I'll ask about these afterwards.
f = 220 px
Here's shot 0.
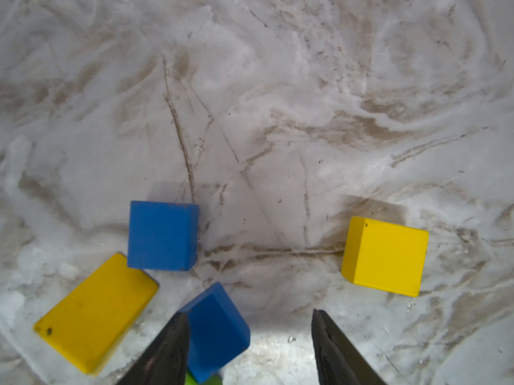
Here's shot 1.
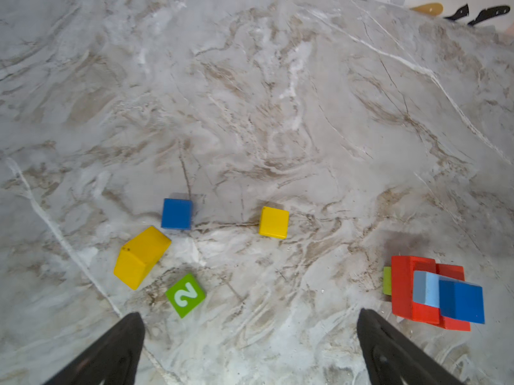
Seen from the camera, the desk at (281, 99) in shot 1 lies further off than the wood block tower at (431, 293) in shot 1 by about 10.1 cm.
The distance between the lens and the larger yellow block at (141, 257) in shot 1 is 20.4 cm.
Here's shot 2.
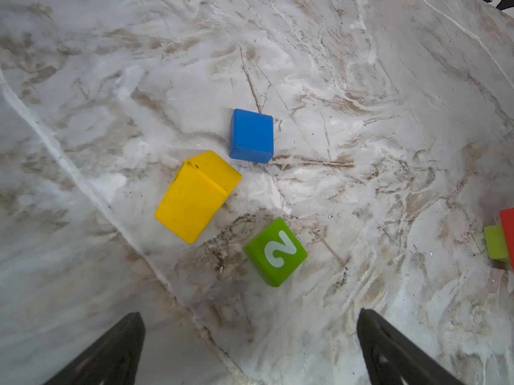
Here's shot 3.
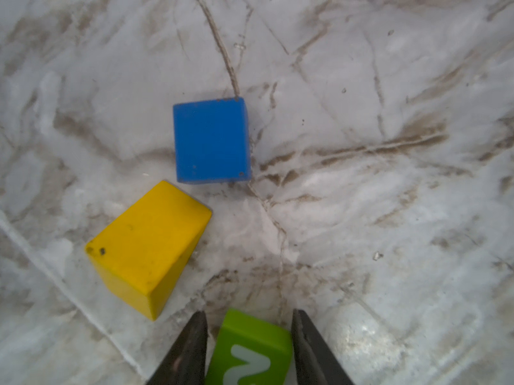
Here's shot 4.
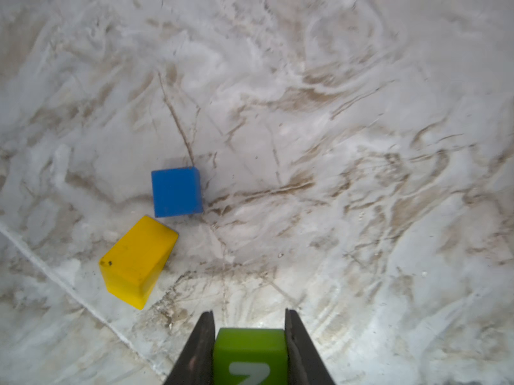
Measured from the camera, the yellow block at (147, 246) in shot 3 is 8.2 cm away.
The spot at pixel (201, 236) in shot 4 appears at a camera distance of 15.8 cm.
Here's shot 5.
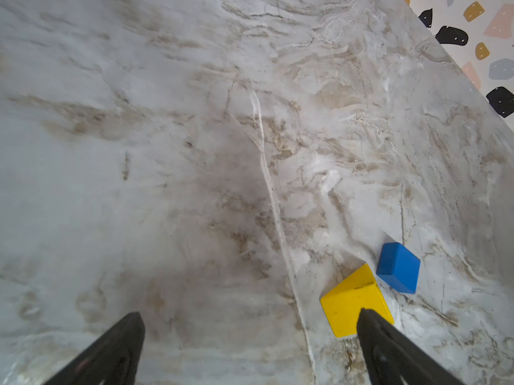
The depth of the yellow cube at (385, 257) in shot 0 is 10.1 cm.
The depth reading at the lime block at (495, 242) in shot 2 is 21.4 cm.
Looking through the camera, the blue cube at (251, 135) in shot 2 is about 15.5 cm away.
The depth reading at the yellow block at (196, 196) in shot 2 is 12.3 cm.
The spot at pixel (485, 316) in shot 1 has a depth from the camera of 27.4 cm.
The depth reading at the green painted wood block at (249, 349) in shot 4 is 7.1 cm.
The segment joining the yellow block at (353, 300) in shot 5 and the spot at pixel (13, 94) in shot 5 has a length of 24.4 cm.
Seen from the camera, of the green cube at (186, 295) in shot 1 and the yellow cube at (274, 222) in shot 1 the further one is the yellow cube.
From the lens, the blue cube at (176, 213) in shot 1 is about 23.2 cm away.
